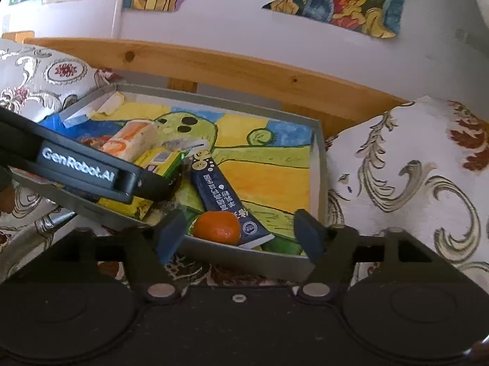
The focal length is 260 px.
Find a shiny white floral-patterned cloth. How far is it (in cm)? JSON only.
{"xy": [419, 168], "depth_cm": 19.5}
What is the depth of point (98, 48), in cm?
41.9
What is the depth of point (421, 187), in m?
0.18
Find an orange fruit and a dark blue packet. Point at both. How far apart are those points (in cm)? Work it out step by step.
Orange fruit: at (215, 227), depth ≈ 18.3 cm
Dark blue packet: at (217, 194), depth ≈ 24.7 cm
Gap across the image ≈ 1.3 cm
Depth gap = 24.7 - 18.3 = 6.4 cm
Distance = √(gap across the image² + depth gap²) = √(1.3² + 6.4²) = 6.5 cm
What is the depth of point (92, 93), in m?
0.37
